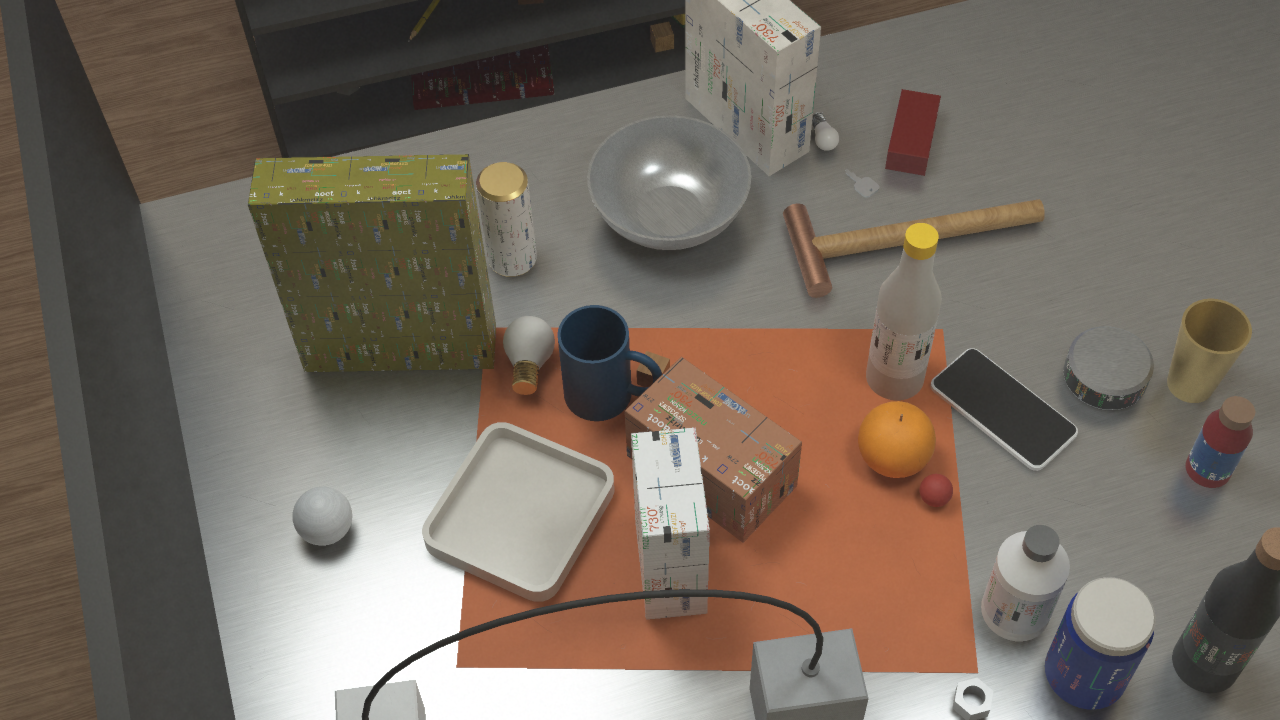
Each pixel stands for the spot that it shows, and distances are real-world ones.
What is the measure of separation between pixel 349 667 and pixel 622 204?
0.599 meters

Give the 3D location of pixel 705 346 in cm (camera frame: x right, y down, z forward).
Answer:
(6.9, -1.4, 172.3)

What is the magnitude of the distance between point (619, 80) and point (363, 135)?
0.443 m

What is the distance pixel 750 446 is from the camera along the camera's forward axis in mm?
1553

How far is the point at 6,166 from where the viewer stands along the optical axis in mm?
2946

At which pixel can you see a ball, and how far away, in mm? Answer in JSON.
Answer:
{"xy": [936, 490], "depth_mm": 1585}

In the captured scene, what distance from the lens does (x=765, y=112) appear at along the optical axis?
5.841 ft

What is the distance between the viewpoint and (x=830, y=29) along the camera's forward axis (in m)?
3.097

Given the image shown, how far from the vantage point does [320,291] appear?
1599mm

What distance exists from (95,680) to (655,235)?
0.900 m

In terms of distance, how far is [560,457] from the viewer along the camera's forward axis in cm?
164.0

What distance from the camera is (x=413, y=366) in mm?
1707

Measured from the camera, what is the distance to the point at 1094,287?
5.763ft

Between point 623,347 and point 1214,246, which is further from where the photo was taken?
point 1214,246

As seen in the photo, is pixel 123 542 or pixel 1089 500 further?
pixel 1089 500

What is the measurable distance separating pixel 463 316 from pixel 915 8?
69.24 inches

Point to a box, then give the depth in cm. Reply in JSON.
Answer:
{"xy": [670, 519], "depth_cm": 142.0}

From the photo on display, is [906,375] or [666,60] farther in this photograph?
[666,60]

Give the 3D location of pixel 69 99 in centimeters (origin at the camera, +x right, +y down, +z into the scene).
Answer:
(-52.8, -24.1, 152.3)
